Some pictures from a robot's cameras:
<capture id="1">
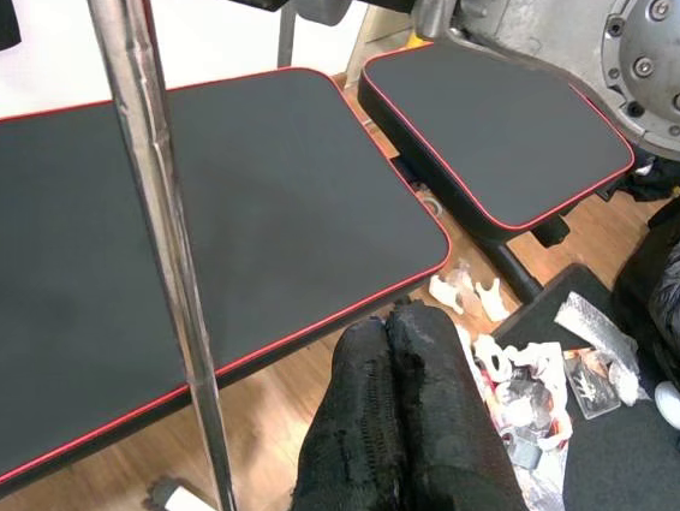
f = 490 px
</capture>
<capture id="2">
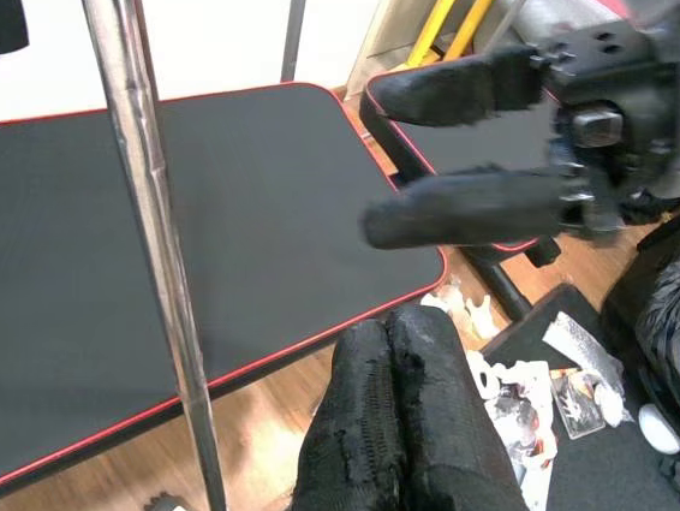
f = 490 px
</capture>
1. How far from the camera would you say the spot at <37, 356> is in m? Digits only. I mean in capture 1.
0.302
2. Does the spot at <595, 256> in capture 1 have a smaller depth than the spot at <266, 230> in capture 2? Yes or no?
No.
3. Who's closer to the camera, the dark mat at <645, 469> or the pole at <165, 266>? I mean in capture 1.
pole
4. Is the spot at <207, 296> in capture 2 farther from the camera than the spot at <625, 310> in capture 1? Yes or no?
No.
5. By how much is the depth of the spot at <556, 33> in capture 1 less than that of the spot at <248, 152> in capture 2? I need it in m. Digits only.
0.308
